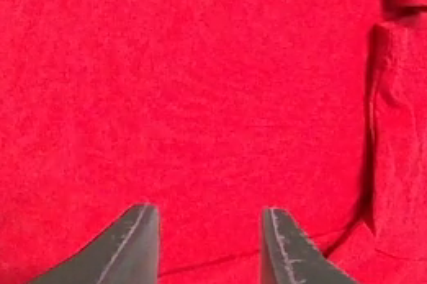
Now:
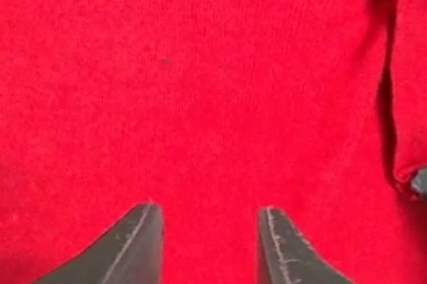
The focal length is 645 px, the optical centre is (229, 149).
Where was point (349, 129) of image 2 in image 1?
out of view
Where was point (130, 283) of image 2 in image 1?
on the gripper
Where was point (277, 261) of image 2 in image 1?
on the gripper
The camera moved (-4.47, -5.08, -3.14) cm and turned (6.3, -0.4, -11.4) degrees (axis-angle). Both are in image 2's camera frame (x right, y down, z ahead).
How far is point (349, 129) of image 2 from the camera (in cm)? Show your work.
In image 1: out of view, so can't triangulate
Depth: about 32.5 cm
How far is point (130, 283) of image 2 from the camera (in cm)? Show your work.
In image 1: it moves with the camera, so can't triangulate
Depth: about 12.1 cm
